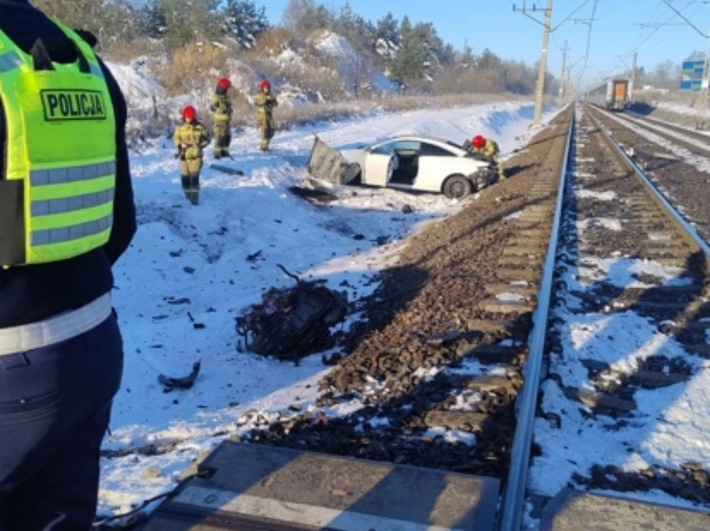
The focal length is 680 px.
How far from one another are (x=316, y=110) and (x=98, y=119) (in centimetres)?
3039

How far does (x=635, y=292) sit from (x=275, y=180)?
849 cm

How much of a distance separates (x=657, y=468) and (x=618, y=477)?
26 cm

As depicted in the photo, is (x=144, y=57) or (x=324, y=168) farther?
(x=144, y=57)

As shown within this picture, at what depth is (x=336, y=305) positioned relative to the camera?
6184mm

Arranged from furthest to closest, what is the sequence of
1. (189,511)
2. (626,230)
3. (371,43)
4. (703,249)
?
(371,43) > (626,230) > (703,249) > (189,511)

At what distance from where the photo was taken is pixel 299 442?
4014mm

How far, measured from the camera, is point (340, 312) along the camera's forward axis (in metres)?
6.17

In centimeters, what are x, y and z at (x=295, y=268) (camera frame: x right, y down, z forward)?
(-81, 4, 939)

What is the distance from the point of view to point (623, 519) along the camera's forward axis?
3022mm

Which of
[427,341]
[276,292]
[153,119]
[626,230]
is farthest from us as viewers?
[153,119]

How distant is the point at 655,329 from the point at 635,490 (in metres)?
2.57

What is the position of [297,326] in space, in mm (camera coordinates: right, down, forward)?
(-481, 514, 5743)

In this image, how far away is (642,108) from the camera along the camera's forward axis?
65.6 m

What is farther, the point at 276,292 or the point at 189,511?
the point at 276,292

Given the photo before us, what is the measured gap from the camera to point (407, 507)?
3134mm

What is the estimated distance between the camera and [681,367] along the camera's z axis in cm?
493

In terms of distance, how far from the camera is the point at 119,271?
8.38 meters

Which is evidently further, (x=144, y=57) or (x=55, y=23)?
(x=144, y=57)

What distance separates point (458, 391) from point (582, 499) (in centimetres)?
147

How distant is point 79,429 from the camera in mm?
1930

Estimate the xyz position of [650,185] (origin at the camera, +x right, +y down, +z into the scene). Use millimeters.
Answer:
(5851, -1573, 13372)

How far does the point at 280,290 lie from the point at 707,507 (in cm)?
432
